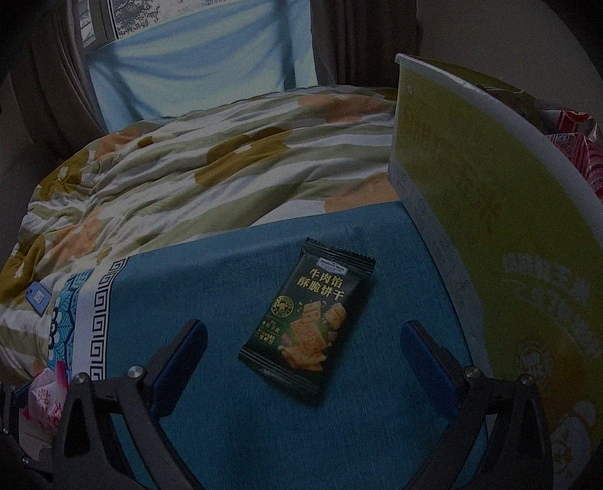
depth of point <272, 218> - 15.6in
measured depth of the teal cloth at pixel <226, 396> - 4.6in
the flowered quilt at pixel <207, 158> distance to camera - 22.6in
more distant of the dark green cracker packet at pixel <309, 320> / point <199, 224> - point <199, 224>
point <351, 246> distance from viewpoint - 6.6in
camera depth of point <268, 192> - 17.0in
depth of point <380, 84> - 38.0in
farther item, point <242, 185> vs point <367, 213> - point <242, 185>
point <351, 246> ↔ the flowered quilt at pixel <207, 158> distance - 22.6in
